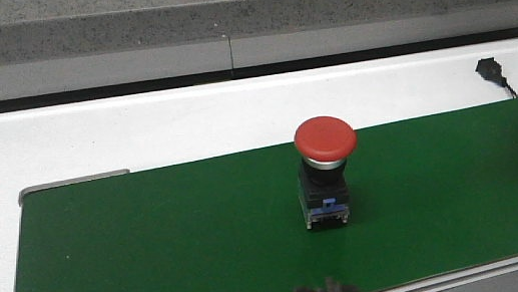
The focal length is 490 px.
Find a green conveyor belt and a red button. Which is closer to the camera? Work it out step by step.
Green conveyor belt: pixel (141, 263), depth ≈ 32.5 cm
Red button: pixel (324, 138), depth ≈ 28.2 cm
Comparison: 28.2 < 32.5
Closer to the camera: red button
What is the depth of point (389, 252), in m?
0.333
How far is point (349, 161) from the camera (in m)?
0.386
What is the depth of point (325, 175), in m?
0.298
